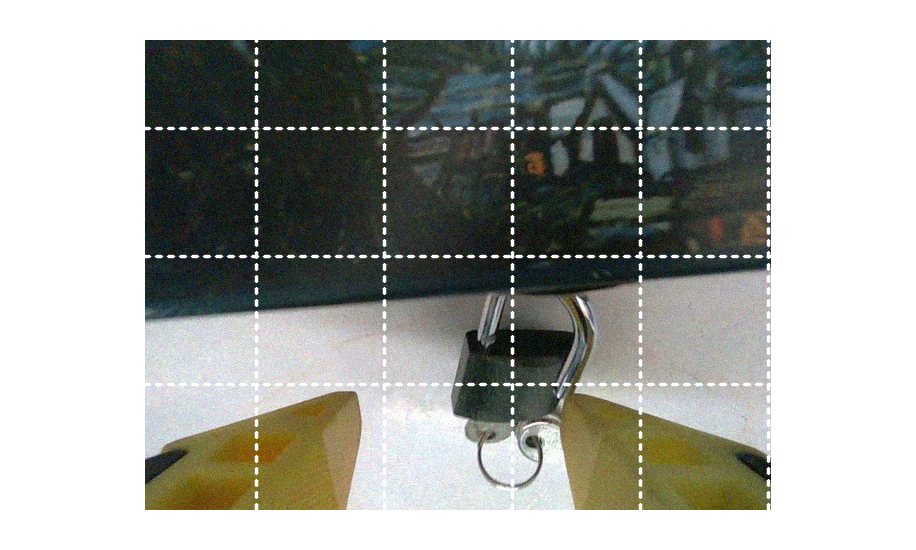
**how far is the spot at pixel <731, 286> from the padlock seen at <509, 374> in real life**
Roughly 0.068 metres

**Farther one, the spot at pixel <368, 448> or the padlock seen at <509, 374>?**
The spot at pixel <368, 448>

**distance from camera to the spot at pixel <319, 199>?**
Roughly 0.052 metres

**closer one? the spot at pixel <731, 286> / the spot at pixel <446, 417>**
The spot at pixel <731, 286>

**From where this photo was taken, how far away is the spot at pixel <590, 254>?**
Roughly 0.045 metres

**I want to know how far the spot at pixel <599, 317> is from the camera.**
Roughly 0.117 metres

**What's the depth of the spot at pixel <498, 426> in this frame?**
Roughly 0.122 metres

